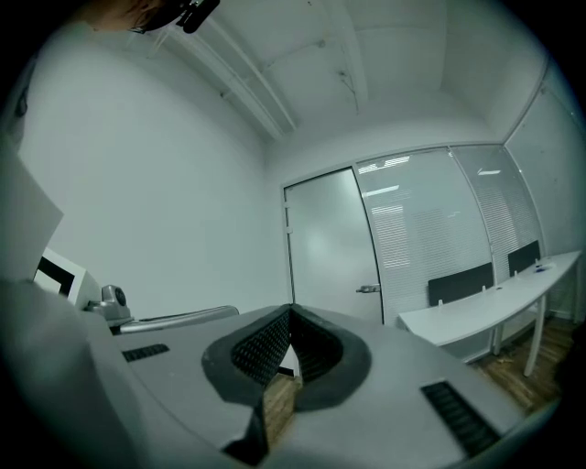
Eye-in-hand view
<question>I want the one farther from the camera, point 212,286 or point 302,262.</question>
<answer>point 302,262</answer>
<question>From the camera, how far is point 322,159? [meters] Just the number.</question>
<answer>1.64</answer>
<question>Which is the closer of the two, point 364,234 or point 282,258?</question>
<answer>point 364,234</answer>
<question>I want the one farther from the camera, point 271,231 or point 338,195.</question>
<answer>point 271,231</answer>
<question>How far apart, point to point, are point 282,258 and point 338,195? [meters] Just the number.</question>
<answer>0.97</answer>
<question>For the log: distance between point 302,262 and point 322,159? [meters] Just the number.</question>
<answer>1.32</answer>
